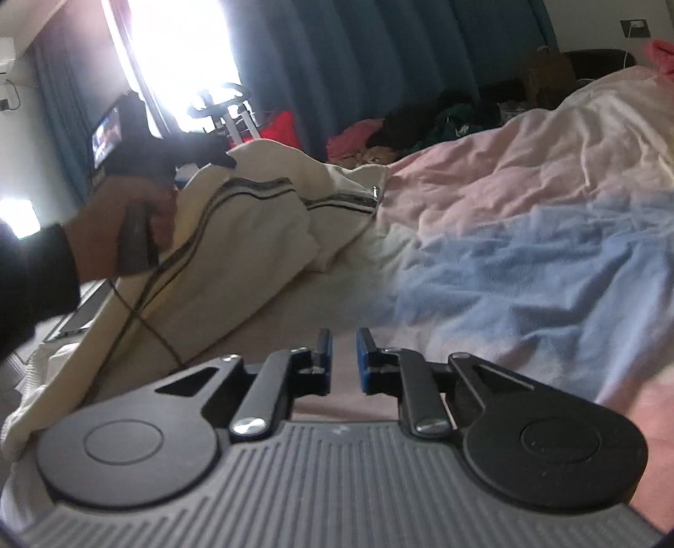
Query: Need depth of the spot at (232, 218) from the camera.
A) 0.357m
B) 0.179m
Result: A
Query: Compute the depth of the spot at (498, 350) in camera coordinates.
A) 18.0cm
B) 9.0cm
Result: A
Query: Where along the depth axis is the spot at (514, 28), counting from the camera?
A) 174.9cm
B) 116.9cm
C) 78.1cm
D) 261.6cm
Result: B
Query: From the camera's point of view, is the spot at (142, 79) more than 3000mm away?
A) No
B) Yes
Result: A
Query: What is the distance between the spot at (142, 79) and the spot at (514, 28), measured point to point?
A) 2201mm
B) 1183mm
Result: A
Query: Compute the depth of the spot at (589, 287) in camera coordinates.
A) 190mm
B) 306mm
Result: A
